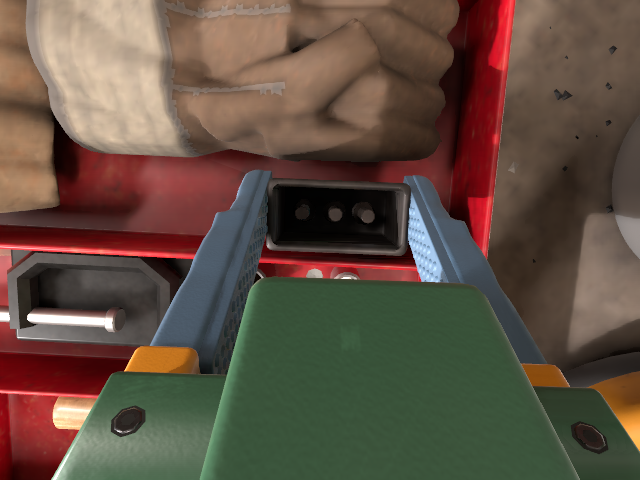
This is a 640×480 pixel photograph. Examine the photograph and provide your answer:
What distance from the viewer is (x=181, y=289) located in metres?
0.10

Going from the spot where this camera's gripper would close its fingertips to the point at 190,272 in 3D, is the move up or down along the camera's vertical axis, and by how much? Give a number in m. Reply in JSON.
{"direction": "down", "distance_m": 0.030}

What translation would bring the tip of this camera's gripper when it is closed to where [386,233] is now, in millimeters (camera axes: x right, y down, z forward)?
(24, 18, 15)

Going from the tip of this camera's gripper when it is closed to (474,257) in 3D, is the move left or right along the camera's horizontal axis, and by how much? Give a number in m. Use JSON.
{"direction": "right", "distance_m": 0.037}

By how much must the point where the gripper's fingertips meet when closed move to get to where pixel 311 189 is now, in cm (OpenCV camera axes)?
(-1.1, -0.3, 1.8)

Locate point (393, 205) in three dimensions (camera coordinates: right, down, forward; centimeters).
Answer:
(3.2, -1.5, 16.7)

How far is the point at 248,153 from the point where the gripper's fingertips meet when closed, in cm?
6.7

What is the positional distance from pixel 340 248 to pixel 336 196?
0.143ft

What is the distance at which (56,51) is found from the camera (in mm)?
146

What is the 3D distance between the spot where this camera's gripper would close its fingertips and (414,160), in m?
0.05

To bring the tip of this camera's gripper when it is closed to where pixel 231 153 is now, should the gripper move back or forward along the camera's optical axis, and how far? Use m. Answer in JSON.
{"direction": "forward", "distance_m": 0.041}

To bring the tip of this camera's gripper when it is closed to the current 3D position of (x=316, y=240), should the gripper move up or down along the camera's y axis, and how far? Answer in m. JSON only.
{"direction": "down", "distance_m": 0.022}

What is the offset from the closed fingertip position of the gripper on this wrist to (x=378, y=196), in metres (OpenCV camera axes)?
(0.021, 0.000, 0.019)

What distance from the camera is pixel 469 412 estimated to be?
3.5 cm

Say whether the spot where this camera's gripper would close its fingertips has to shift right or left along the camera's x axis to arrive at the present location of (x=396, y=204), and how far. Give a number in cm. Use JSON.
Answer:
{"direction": "right", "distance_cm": 2.4}

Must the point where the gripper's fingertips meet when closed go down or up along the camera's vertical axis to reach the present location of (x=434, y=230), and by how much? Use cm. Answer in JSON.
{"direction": "down", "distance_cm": 1.8}

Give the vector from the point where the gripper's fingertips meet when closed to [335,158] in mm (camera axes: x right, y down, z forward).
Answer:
(-1, -13, -5)

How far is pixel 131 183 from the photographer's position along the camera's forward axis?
8.32 inches

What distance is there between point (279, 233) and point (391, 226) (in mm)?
49

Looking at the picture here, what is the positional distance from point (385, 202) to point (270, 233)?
0.210 feet
